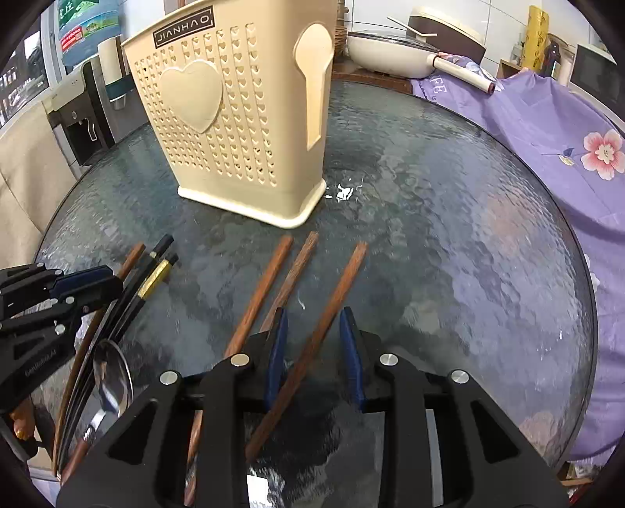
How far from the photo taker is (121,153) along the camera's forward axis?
291 mm

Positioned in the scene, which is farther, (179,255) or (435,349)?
(179,255)

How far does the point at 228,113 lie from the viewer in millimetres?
112

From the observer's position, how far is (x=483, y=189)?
0.21 metres

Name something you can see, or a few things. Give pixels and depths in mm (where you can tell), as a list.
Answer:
- separate brown chopstick [340,289]: 144 mm
- purple cloth [547,129]

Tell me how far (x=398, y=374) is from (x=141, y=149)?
0.42 m

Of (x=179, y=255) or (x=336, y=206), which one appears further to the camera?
(x=336, y=206)

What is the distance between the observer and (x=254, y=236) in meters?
0.17

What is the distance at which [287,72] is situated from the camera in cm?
8.7

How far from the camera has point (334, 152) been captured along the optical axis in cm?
24.2

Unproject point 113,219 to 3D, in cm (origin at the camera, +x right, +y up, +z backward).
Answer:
(-21.3, 3.5, -19.0)

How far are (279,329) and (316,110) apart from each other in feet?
0.40

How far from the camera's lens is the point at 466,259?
15.8cm

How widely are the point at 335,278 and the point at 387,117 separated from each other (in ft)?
0.98

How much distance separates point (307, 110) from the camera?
11.6cm

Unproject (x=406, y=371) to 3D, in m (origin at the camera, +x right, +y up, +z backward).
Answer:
(0.031, -0.039, -0.067)

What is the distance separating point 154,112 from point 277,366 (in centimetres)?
18.4

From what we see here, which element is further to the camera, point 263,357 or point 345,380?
point 345,380
